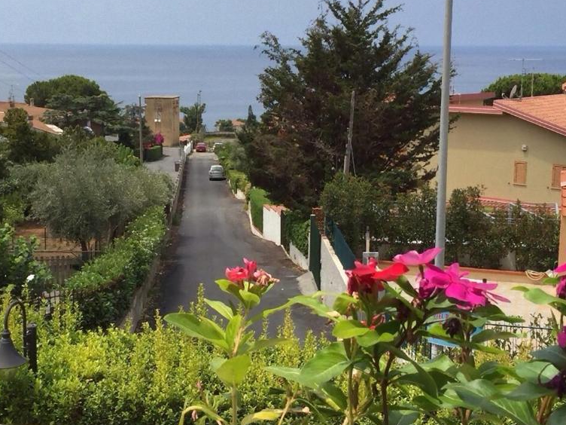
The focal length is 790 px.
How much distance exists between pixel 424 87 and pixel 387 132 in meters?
2.49

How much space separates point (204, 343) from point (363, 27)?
26193 mm

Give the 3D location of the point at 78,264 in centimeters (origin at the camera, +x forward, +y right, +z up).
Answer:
(2309, -600, -152)

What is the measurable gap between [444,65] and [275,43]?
65.8ft

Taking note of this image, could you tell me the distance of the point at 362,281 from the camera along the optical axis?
2342mm

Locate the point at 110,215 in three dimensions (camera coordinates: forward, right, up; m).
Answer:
(28.48, -6.25, -0.12)

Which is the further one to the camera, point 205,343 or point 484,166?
point 484,166

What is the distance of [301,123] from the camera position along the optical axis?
105 feet

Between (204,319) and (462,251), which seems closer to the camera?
(204,319)

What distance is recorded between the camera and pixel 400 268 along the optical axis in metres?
2.32

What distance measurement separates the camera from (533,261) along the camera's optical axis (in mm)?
22533

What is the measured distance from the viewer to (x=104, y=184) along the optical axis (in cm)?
2842

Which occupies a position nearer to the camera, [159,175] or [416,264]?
[416,264]

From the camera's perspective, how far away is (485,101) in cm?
4787

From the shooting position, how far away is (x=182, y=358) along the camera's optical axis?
22.5ft

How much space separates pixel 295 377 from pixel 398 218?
21935mm

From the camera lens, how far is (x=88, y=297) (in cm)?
1725

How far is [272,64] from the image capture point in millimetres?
33277

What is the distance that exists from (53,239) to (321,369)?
31.7 metres

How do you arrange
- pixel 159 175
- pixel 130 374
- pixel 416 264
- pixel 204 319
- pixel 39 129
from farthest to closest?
1. pixel 39 129
2. pixel 159 175
3. pixel 130 374
4. pixel 204 319
5. pixel 416 264

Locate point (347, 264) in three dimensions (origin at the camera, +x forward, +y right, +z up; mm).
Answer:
(20255, 1628, -1326)

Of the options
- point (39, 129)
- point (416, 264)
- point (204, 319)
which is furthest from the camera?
point (39, 129)

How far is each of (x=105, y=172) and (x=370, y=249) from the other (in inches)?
413
